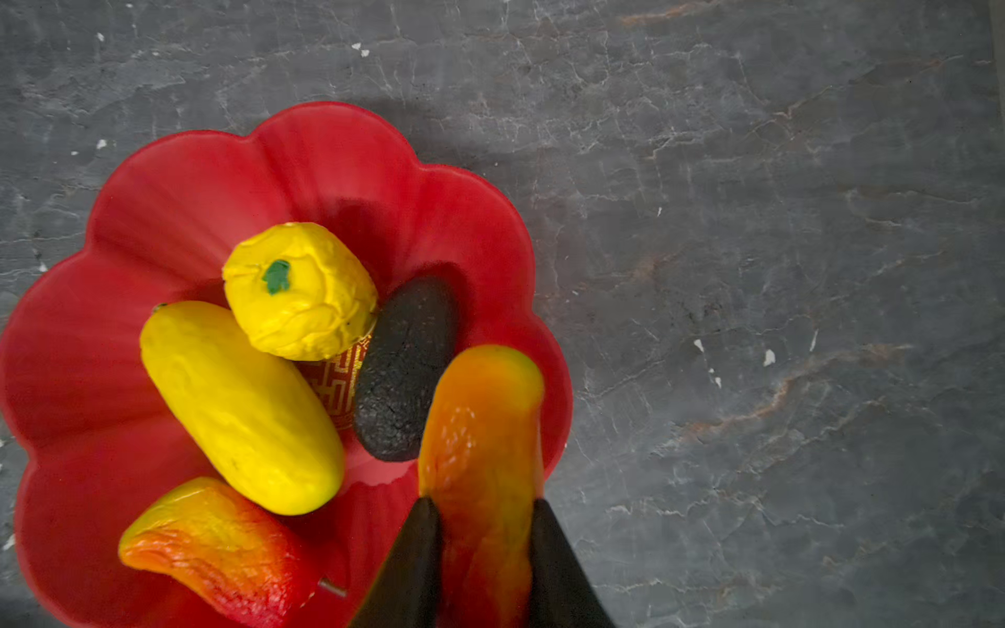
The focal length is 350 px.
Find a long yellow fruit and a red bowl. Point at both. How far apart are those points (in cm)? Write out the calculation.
Long yellow fruit: pixel (242, 400), depth ≈ 15.7 cm
Red bowl: pixel (326, 166), depth ≈ 19.1 cm
Gap in the image plane ≈ 11.2 cm
Depth gap = 19.1 - 15.7 = 3.4 cm
Straight-line distance = √(gap in the image plane² + depth gap²) = √(11.2² + 3.4²) = 11.7 cm
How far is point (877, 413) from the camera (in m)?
0.232
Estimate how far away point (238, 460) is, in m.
0.155
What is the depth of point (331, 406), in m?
0.204
